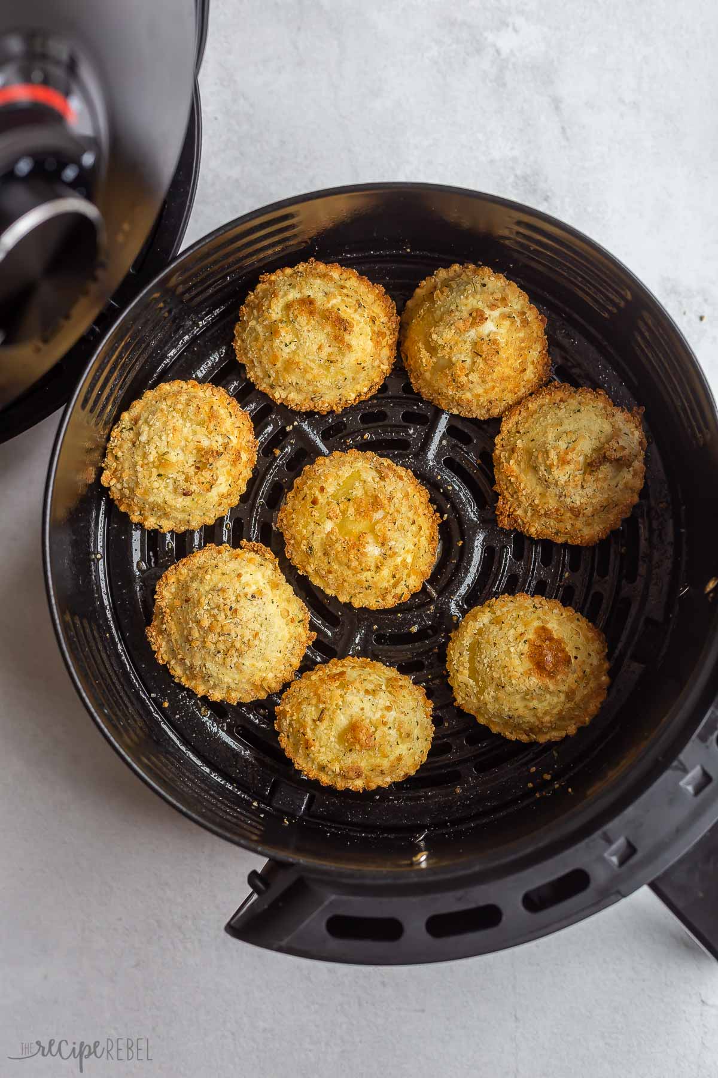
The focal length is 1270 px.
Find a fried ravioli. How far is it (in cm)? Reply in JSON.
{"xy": [361, 529], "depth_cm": 42.3}
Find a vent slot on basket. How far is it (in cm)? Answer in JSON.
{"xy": [464, 921], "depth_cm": 38.2}
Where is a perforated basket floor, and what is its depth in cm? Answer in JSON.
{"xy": [431, 614], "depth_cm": 44.4}
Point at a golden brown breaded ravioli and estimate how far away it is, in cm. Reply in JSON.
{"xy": [230, 623], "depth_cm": 41.4}
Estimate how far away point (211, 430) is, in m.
0.42
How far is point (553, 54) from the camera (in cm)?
47.3
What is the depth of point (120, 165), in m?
0.29
